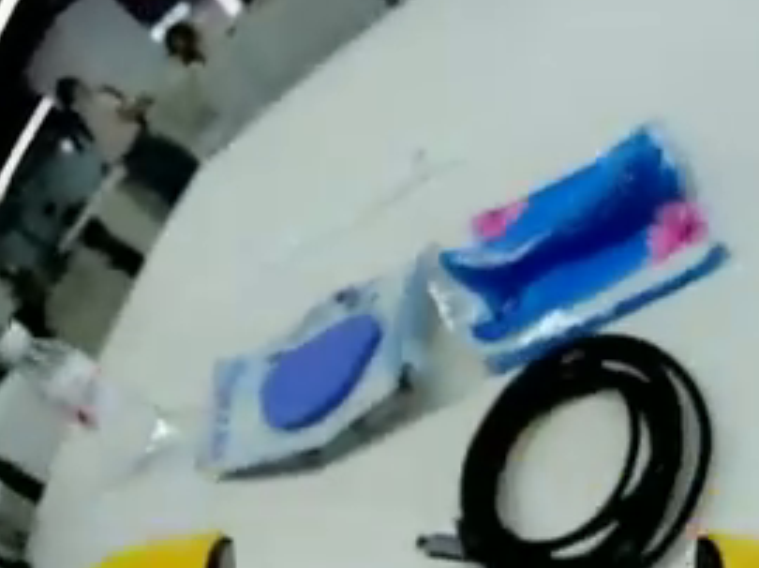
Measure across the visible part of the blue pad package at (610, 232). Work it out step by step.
Actual size ≈ 12.3 cm
Edge pixels: (471, 302), (692, 192)
Apparent size = sqrt((692 - 471)^2 + (302 - 192)^2) = 247 px
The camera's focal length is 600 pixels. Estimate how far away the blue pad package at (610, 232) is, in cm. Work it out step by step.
Depth = focal length * actual size / apparent size = 600 * 12.3 / 247 = 29.9 cm
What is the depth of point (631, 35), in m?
0.40
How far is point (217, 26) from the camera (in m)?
3.37
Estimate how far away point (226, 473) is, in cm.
39.1
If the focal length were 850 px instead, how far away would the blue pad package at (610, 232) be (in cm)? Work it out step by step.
Depth = focal length * actual size / apparent size = 850 * 12.3 / 247 = 42.3 cm
